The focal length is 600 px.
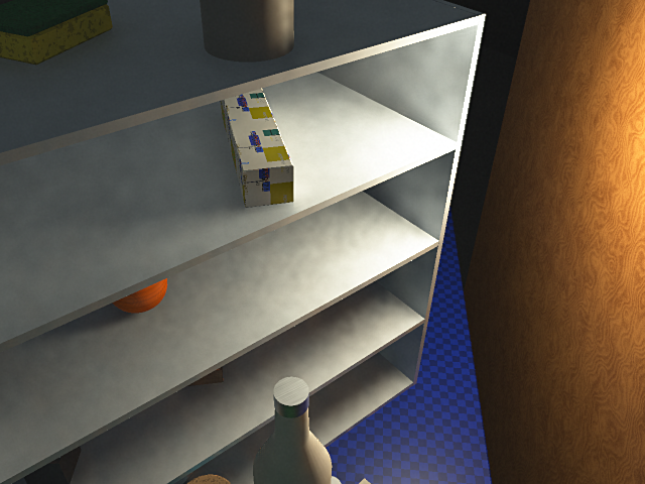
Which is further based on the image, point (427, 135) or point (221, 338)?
point (427, 135)

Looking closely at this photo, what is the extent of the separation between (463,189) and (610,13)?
194.0cm

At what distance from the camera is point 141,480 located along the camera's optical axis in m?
0.608

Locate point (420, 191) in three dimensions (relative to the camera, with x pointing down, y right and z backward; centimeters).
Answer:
(-6.0, 11.7, -70.9)

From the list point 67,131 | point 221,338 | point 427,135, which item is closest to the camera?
point 67,131

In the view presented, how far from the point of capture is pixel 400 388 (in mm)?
871

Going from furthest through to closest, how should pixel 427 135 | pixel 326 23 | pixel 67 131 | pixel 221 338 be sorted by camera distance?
pixel 427 135 > pixel 221 338 > pixel 326 23 > pixel 67 131

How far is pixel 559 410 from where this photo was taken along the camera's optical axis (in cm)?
86.8

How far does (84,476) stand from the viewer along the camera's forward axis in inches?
24.02

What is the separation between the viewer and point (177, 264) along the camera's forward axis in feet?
1.539

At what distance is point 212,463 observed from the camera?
0.770 meters

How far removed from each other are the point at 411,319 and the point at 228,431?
284mm

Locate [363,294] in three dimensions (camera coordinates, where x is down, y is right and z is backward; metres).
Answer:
(0.074, 0.057, -0.833)

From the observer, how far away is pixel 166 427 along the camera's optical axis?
0.658 m

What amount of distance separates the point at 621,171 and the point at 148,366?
58.2 cm

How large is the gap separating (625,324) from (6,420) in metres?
0.641

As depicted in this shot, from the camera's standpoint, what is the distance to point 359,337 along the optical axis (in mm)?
770

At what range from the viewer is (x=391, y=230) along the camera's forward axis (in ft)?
2.401

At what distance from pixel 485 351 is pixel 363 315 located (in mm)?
657

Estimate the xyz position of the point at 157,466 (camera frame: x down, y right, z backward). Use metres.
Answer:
(0.233, -0.172, -0.621)

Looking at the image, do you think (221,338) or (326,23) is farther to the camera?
(221,338)

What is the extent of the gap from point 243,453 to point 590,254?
529 mm
